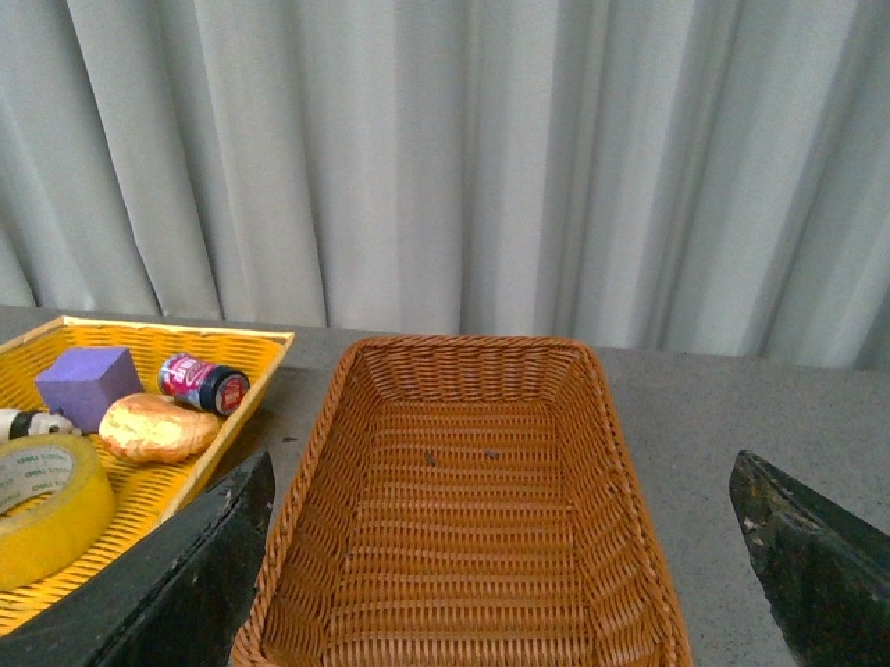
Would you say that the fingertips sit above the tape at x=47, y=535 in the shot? Yes.
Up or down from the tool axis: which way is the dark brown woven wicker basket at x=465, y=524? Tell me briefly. It's down in the gripper's frame.
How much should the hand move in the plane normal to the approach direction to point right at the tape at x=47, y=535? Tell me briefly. It's 27.8 centimeters left and 23.1 centimeters down.
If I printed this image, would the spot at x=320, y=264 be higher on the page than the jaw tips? Yes.
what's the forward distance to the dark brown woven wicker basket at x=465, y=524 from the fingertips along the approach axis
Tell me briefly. 21.2 centimeters along the approach axis.
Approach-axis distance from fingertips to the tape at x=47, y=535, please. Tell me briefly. 17.8 centimeters more.
